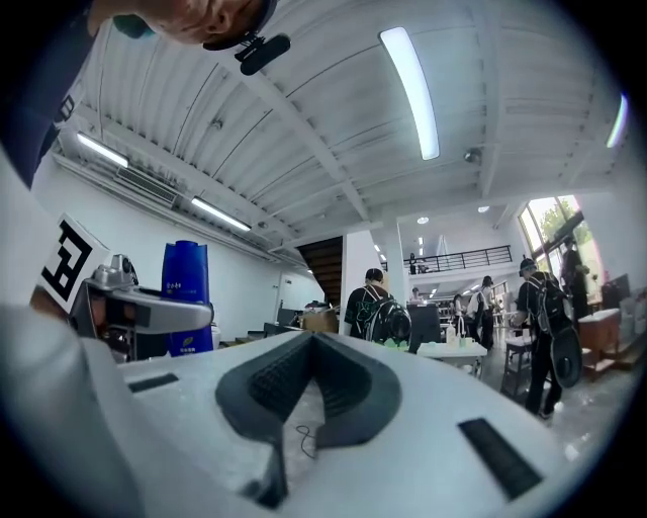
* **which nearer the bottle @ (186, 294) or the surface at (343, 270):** The bottle @ (186, 294).
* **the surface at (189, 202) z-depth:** 2.52 m.
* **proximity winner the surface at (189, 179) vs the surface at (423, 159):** The surface at (423, 159).
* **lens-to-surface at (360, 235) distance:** 3.55 m.
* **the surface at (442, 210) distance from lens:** 1.83 m.
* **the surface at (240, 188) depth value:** 2.20 m.
